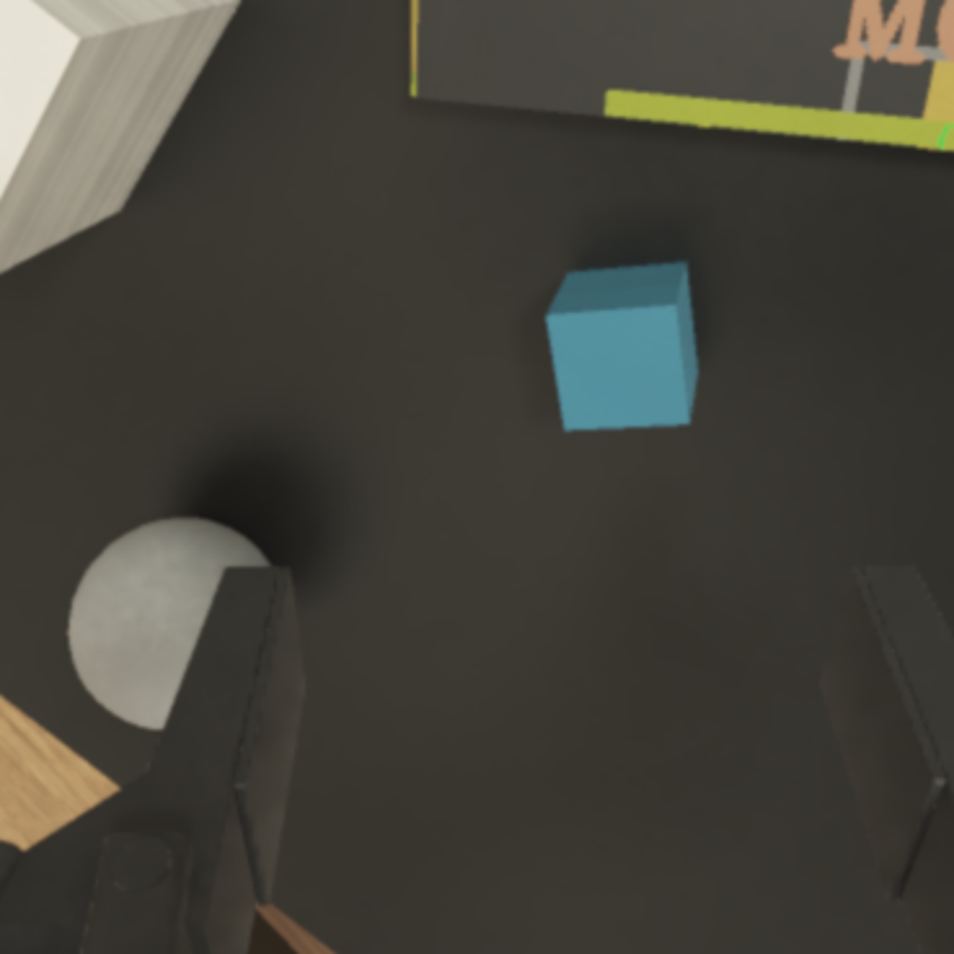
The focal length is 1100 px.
Which would be closer to the fingertips, the ball or the cube @ (624,347)? The cube
Lateral shift needed to align the end effector with the point at (585,47)? Measure in inches. 0.2 in right
By how much should the gripper move forward to bring its tips level with the point at (585,47)? Measure in inches. ~2.8 in
